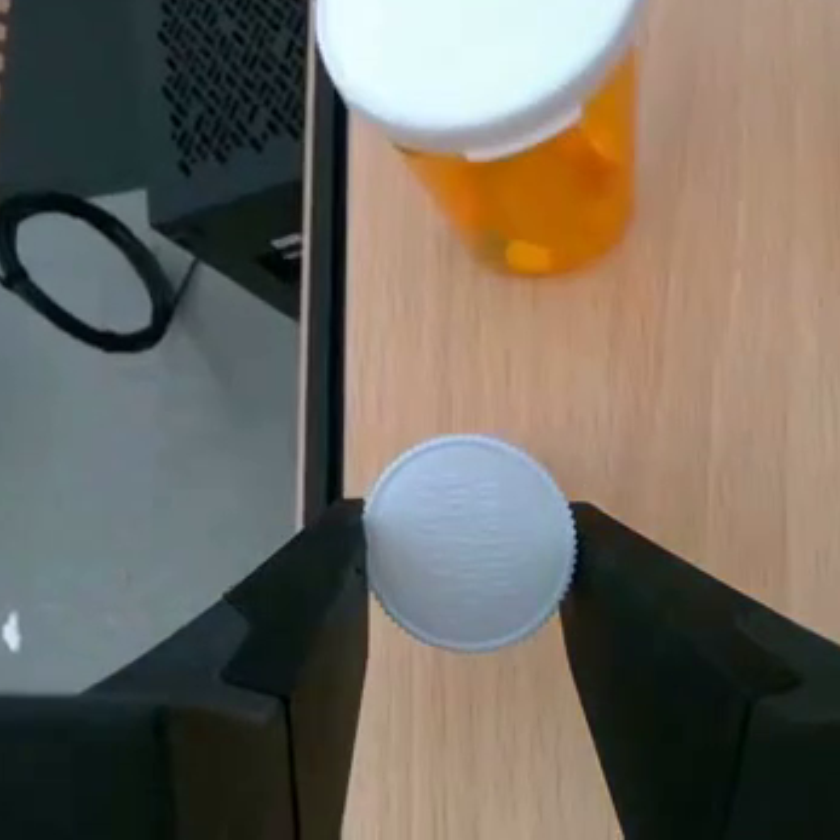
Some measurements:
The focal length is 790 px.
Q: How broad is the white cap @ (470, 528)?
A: 2.4 centimeters.
